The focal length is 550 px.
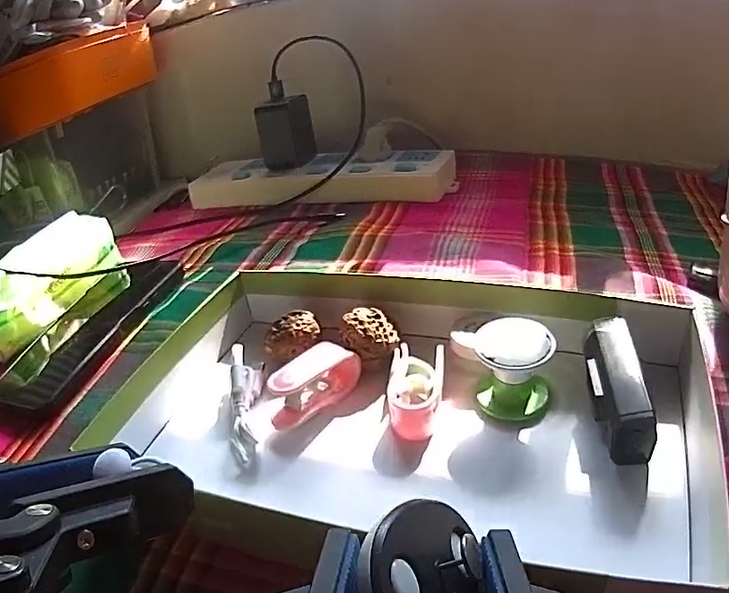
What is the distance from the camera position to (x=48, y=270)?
14.67 inches

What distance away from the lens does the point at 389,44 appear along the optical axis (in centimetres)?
53.7

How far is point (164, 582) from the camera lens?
7.07 inches

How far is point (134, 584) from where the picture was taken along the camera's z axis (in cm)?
18.0

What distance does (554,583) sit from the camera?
0.421 feet

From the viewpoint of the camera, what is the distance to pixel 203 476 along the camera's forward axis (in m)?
0.222

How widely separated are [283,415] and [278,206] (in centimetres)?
29.1

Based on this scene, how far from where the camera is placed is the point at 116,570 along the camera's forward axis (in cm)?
18.6

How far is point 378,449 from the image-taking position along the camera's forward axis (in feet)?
0.731

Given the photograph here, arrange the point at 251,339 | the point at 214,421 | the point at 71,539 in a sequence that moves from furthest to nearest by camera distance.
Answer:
the point at 251,339
the point at 214,421
the point at 71,539

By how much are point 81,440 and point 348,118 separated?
47.1cm

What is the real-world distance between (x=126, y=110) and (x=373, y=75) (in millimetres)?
283

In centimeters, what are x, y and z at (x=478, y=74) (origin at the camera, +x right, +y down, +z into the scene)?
(10.9, -23.1, 52.6)

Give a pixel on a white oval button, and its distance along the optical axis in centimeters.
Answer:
(403, 579), 9.7 centimeters

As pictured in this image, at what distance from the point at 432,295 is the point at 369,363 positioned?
0.153ft

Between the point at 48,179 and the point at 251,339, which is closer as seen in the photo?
the point at 251,339

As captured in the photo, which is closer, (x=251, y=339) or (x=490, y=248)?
(x=251, y=339)

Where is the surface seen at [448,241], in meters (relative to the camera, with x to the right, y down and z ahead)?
(0.056, -0.038, 0.373)
